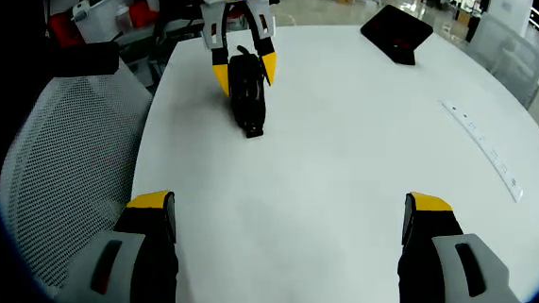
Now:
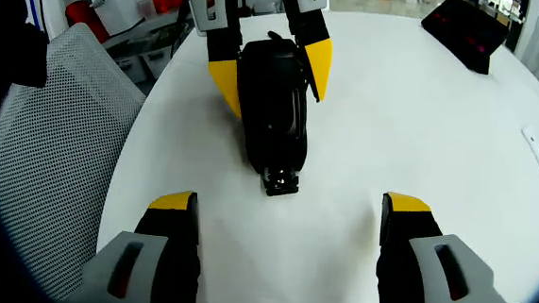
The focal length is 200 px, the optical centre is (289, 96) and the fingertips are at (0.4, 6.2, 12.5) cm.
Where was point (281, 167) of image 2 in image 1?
[253, 121]
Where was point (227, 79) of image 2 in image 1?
[222, 74]
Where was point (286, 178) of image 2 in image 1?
[256, 127]
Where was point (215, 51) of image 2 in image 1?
[216, 59]
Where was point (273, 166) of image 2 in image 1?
[248, 118]
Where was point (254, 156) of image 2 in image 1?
[237, 114]
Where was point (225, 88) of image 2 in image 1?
[221, 79]
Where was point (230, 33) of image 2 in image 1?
[223, 50]
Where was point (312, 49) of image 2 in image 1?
[266, 58]
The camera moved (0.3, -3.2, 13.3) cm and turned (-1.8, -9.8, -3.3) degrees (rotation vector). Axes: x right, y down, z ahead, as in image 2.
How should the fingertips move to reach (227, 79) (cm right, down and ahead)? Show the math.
Same point in image 1: (222, 74)
Lens distortion: too large to triangulate
Depth ≈ 14.0 cm
Right of the camera ≈ -4.5 cm
Down from the camera ≈ -1.2 cm
From the fingertips = (right, down, depth) - fingertips = (-4.5, -1.2, 14.0) - (0.4, 6.2, 12.5) = (-4.9, -7.4, 1.5) cm
Between the fingers? no
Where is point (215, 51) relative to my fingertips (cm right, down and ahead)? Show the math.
Same point in image 1: (216, 59)
Lens distortion: too large to triangulate
Depth ≈ 13.4 cm
Right of the camera ≈ -5.3 cm
Down from the camera ≈ -3.2 cm
From the fingertips = (right, down, depth) - fingertips = (-5.3, -3.2, 13.4) - (0.4, 6.2, 12.5) = (-5.7, -9.4, 0.9) cm
Between the fingers? no
